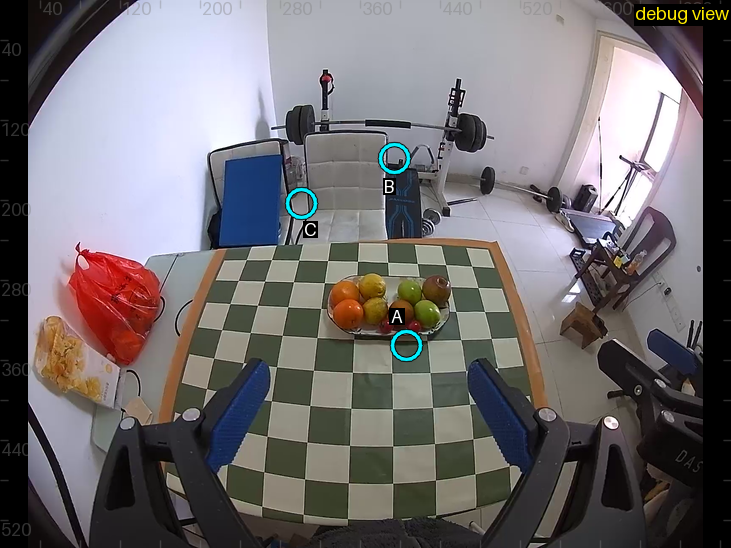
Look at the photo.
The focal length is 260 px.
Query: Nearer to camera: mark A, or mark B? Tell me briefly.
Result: It looks like mark A is nearer.
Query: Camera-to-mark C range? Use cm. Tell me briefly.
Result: 208 centimeters.
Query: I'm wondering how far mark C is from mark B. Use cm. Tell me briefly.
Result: They're about 94 centimeters apart.
